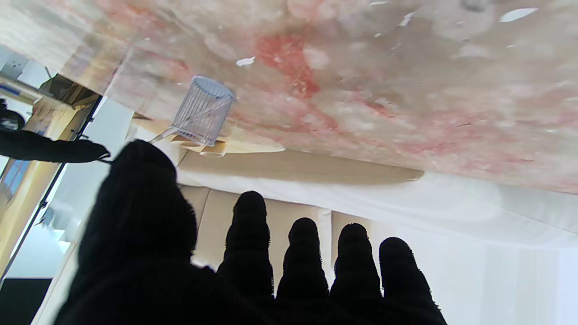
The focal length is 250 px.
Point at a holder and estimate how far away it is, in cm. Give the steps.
Position in the image: (203, 111)
Endpoints: (183, 102), (224, 120)
Size in pixels = √((224 − 183)² + (120 − 102)²) = 45 px
Physical size ≈ 8.0 cm
Distance from the camera = focal length × physical size / size in pixels = 250 × 8.0 / 45 = 44.4 cm
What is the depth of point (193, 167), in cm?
87.7
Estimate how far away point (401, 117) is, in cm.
34.3
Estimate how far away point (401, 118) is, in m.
0.346
